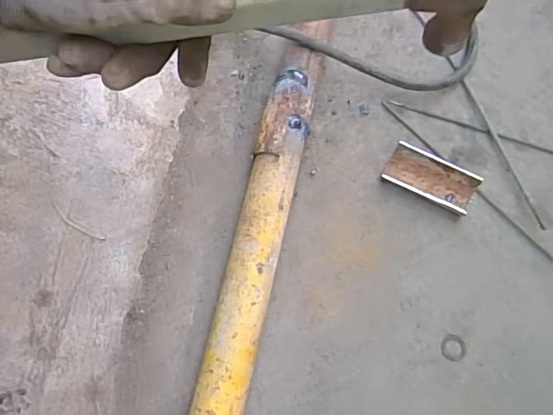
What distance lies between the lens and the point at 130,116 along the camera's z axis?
1.800 ft

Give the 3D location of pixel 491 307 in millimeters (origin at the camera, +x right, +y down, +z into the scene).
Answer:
(228, 106, 527)

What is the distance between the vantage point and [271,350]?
19.94 inches

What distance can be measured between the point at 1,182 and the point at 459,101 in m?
0.524

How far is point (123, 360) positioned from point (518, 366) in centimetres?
39.9

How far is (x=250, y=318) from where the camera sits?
1.538 feet

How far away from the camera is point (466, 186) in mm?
565

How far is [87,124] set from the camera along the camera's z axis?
52.7 cm

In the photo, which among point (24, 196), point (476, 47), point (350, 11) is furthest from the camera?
point (476, 47)

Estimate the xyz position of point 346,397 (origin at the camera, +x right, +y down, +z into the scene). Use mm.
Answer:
(69, 188, 492)

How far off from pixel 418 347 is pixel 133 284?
0.299 m

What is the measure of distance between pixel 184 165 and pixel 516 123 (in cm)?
40.7

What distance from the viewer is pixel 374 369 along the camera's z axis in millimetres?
502

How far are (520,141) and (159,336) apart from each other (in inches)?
18.67

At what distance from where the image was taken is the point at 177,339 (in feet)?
1.639

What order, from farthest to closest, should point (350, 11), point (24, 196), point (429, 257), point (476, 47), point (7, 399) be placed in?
point (476, 47) → point (429, 257) → point (24, 196) → point (7, 399) → point (350, 11)

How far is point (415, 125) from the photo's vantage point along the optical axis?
1.974ft

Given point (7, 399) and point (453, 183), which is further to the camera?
point (453, 183)

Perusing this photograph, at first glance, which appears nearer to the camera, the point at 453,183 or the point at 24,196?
the point at 24,196

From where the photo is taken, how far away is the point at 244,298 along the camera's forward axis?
472mm

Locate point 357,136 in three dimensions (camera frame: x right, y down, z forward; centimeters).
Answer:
(9.6, -8.4, 59.4)

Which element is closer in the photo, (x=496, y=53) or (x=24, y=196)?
(x=24, y=196)

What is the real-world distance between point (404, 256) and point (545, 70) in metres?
0.327
